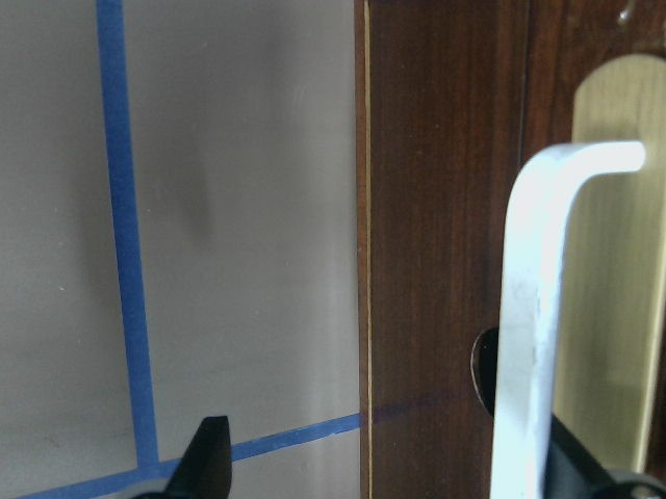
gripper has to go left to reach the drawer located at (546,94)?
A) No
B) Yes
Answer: A)
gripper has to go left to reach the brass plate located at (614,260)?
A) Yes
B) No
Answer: B)
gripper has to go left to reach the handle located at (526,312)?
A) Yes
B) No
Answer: B)
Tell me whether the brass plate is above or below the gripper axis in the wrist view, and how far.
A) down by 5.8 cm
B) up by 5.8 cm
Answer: B)
